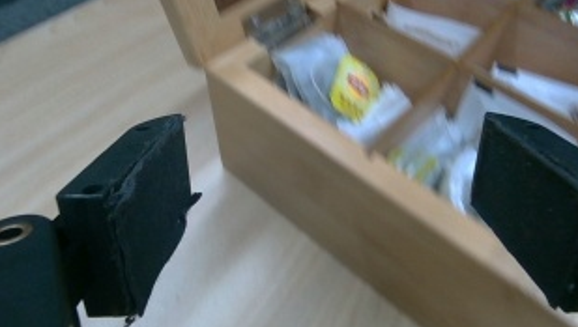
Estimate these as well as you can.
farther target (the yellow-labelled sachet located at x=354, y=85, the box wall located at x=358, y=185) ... yellow-labelled sachet
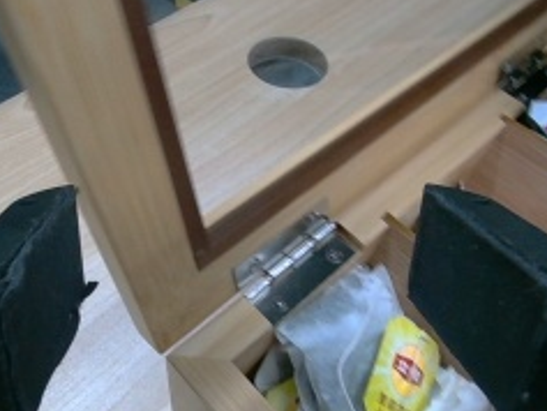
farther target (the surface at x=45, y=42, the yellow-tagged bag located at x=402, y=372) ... yellow-tagged bag located at x=402, y=372
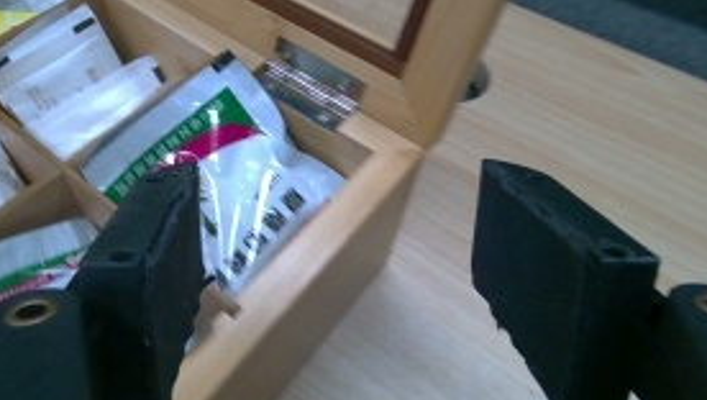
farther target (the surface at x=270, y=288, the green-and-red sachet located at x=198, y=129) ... green-and-red sachet located at x=198, y=129
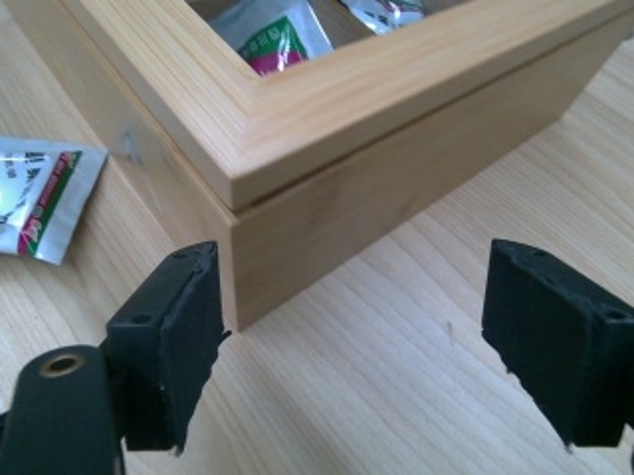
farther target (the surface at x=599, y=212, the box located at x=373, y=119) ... surface at x=599, y=212
